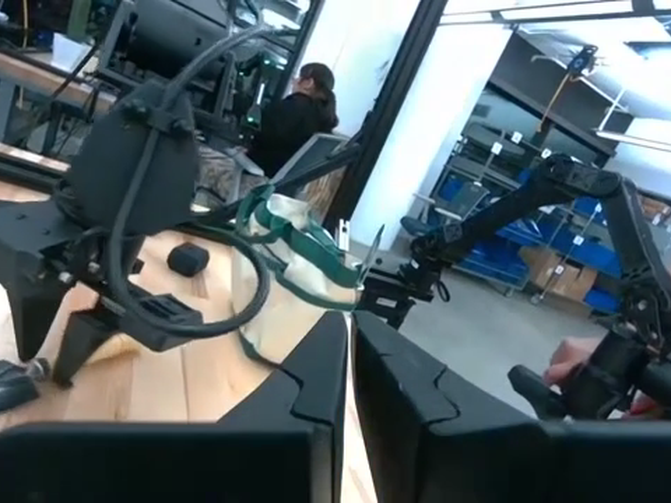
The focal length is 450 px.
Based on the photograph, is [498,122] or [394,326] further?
[498,122]

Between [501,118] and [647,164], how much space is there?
1487 mm

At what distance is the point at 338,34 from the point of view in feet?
11.102

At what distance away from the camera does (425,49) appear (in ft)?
2.298

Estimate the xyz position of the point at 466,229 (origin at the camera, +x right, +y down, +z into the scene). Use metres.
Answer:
(0.233, -0.039, 0.827)

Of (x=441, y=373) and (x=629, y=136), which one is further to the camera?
(x=629, y=136)

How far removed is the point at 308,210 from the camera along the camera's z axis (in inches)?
21.88

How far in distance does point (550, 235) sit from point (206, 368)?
4600mm

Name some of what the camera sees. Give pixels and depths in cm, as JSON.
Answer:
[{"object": "table", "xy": [167, 398], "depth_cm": 35.5}]

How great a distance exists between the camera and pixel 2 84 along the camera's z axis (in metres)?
1.499

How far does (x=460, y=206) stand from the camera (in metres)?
3.851

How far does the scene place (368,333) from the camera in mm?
91

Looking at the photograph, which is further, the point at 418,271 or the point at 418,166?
the point at 418,166

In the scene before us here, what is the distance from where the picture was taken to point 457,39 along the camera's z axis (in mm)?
3412

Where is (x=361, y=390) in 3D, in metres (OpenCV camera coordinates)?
(0.005, 0.028, 0.091)

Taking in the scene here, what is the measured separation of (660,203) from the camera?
4.363 meters

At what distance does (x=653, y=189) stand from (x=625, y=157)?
39.0 centimetres

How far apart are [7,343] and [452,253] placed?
705mm
